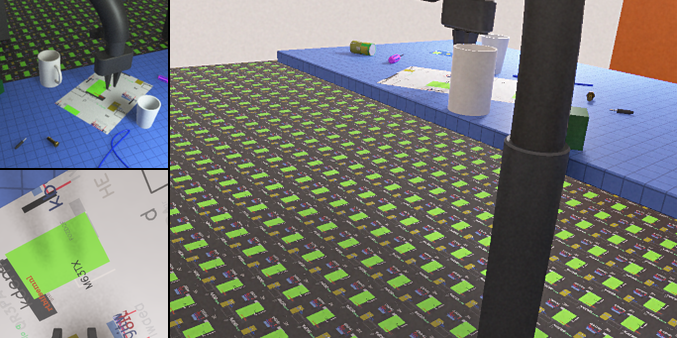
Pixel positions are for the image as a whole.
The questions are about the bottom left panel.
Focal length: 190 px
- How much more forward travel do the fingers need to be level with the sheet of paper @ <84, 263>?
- approximately 3.7 cm
